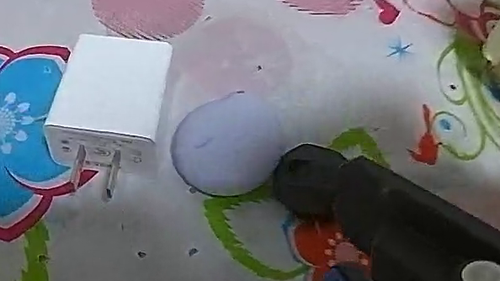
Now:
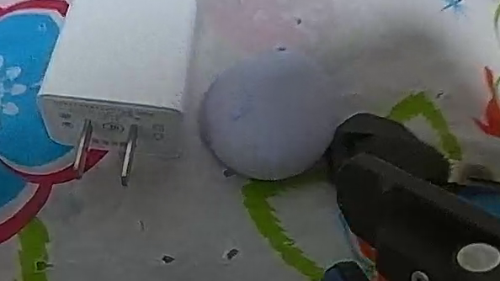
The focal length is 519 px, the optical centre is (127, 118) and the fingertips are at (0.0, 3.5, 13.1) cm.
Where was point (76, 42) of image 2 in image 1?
[75, 84]
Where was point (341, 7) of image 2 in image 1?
[297, 54]
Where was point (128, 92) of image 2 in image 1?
[114, 124]
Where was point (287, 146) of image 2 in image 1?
[241, 170]
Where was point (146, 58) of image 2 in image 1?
[130, 98]
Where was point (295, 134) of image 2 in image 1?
[248, 160]
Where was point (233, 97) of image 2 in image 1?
[199, 130]
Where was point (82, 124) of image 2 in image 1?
[78, 149]
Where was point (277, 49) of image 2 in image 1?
[237, 91]
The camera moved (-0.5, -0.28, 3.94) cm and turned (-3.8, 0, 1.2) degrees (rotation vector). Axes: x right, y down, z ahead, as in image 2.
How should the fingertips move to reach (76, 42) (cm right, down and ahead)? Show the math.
In image 1: (75, 84)
Lens distortion: small
Corrected for the turn = (75, 84) rotated by (3.8, 0, -1.2) degrees = (74, 50)
Parallax in y = 50 − 42 = 8 px, too small to triangulate
Depth ≈ 14.2 cm
Right of the camera = (x − centre x) × depth ÷ focal length = (76 − 127) × 14.2 ÷ 519 = -1.4 cm
Down from the camera = (y − centre y) × depth ÷ focal length = (42 − 118) × 14.2 ÷ 519 = -2.1 cm
From the fingertips = (right, down, depth) − fingertips = (-1.4, -2.1, 14.2) − (0.0, 3.5, 13.1) = (-1.4, -5.6, 1.1) cm
Between the fingers? no
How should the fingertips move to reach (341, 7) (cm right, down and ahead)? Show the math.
In image 1: (297, 54)
Lens distortion: too large to triangulate
Depth ≈ 17.6 cm
Right of the camera ≈ 7.9 cm
Down from the camera ≈ -4.1 cm
From the fingertips = (right, down, depth) − fingertips = (7.9, -4.1, 17.6) − (0.0, 3.5, 13.1) = (7.9, -7.6, 4.5) cm
Between the fingers? no
